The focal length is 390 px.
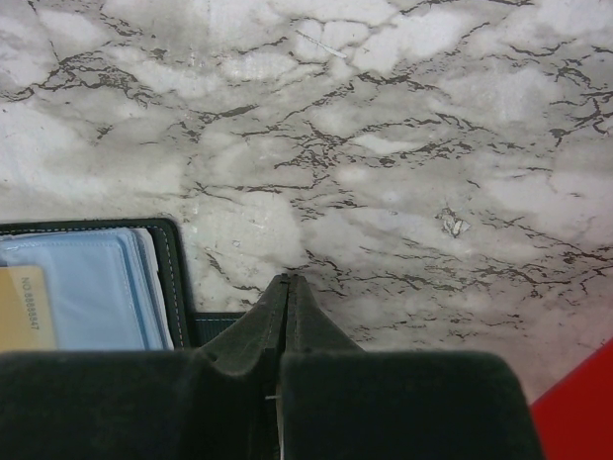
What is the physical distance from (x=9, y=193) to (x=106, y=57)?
7.2cm

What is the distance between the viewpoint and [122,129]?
142 mm

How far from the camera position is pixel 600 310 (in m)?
0.139

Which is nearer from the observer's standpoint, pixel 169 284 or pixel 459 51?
pixel 459 51

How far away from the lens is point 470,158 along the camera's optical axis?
0.423ft

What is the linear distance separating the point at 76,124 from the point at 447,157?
13.4 cm

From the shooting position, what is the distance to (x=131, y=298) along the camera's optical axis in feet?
0.500

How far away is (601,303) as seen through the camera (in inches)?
5.43

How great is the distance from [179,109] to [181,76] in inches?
0.43

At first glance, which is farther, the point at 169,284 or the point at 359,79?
the point at 169,284

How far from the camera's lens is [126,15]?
0.130m

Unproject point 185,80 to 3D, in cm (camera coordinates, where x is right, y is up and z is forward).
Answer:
(-4.2, 5.1, 13.4)

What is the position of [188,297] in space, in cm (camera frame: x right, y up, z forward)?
(-4.9, -2.8, 15.9)

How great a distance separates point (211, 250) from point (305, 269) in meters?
0.038

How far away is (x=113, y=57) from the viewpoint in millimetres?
134

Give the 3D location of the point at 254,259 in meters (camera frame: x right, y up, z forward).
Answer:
(-0.020, -0.012, 0.151)

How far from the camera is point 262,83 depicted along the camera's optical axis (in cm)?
13.1

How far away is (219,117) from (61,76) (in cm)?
6.0

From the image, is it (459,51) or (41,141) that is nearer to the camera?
(459,51)

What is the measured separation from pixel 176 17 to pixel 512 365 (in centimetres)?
17.6

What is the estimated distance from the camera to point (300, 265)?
0.149 m
